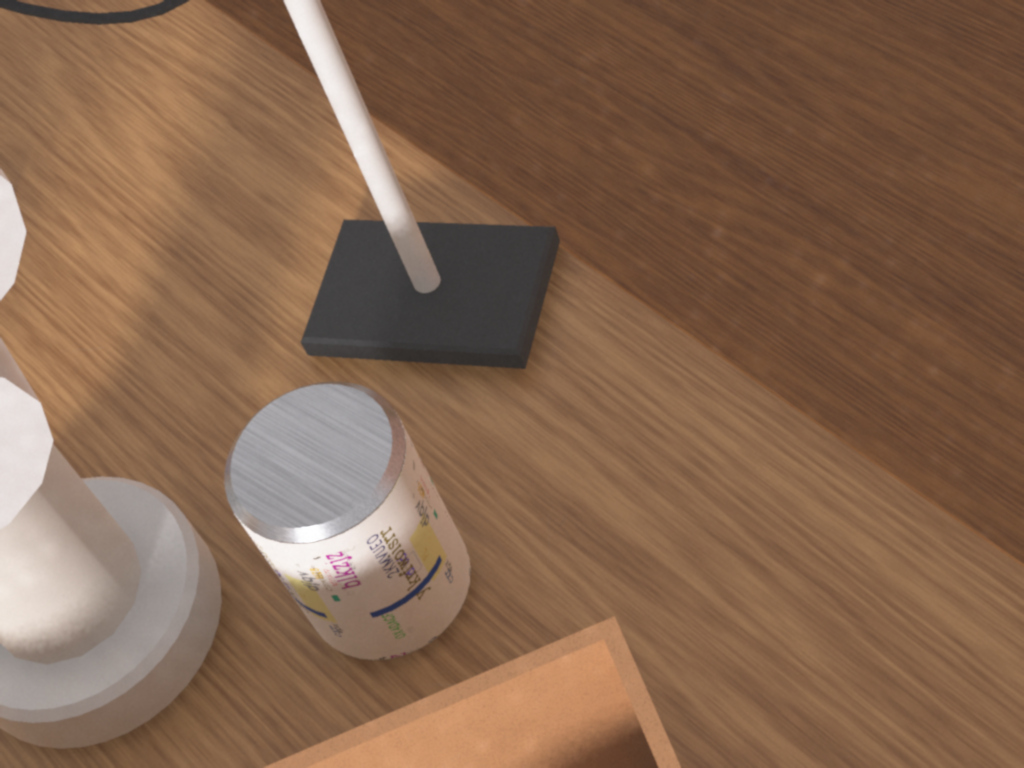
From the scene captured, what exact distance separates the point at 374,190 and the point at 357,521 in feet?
0.594

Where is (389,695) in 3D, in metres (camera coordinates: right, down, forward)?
(-0.051, 0.131, 0.765)

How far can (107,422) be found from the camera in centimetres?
88.6

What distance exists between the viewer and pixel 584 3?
2.041 metres

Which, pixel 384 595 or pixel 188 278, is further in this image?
pixel 188 278

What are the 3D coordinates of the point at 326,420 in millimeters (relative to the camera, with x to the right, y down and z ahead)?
(-73, 14, 714)

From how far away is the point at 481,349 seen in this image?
83.9 cm

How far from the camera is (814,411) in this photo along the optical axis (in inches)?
65.63

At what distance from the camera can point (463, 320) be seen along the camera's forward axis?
0.850 meters

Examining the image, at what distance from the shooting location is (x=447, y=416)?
2.755ft

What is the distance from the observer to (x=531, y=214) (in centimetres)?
188.2

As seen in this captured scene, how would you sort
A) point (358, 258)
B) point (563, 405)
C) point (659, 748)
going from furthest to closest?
point (358, 258)
point (563, 405)
point (659, 748)

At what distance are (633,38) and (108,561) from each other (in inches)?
53.11

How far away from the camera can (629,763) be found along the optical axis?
2.291 feet

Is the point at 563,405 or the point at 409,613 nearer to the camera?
the point at 409,613

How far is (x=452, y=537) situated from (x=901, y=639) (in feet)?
0.614

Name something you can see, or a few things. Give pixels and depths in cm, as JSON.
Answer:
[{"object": "can", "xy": [349, 519], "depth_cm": 68.8}]

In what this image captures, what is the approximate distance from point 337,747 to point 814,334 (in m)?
1.160
